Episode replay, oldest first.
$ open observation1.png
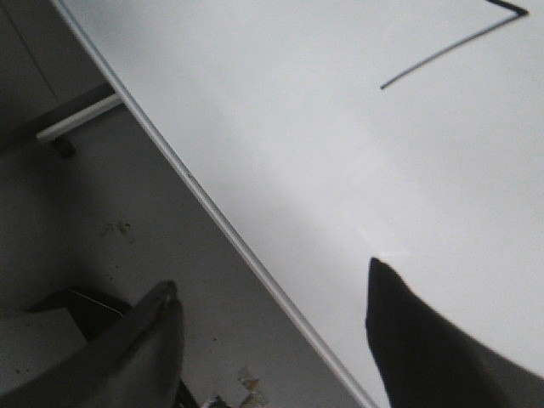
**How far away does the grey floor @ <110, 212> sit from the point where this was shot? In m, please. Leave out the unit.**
1.112

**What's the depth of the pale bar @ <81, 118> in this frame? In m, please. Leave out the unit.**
1.143

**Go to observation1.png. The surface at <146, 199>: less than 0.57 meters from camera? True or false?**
false

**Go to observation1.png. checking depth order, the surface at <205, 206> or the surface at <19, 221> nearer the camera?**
surface at <205, 206>

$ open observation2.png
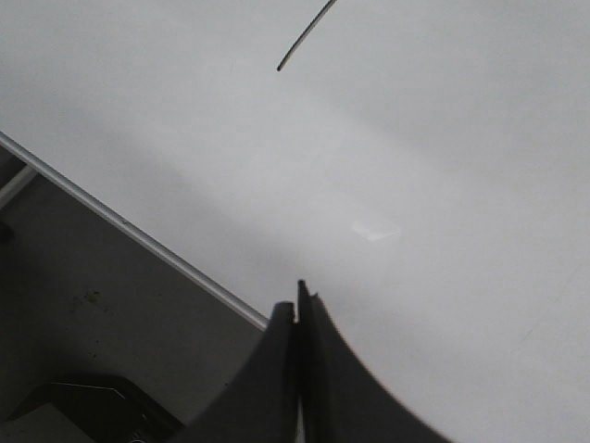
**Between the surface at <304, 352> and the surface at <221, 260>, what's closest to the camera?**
surface at <304, 352>

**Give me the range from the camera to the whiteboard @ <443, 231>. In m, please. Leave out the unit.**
0.316

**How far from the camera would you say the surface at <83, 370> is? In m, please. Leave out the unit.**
1.018

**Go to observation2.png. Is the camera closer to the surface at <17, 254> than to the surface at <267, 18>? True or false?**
false

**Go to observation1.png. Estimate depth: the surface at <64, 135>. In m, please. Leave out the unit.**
1.181

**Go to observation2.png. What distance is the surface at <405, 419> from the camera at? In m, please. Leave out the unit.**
0.067

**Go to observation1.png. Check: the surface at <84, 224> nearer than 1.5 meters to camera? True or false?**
true

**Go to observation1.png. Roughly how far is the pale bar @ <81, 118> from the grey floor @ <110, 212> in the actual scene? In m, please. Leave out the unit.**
0.271

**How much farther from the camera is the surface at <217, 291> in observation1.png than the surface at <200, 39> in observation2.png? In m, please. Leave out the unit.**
0.733

